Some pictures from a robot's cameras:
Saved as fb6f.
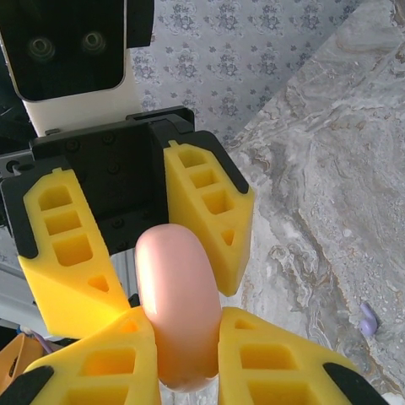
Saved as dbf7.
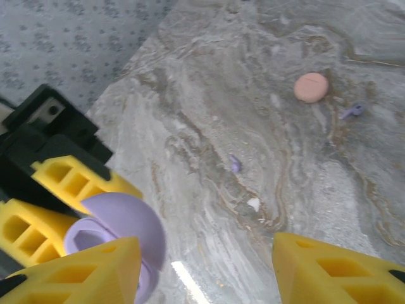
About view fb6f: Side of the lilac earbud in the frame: right.
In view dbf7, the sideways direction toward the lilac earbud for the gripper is right.
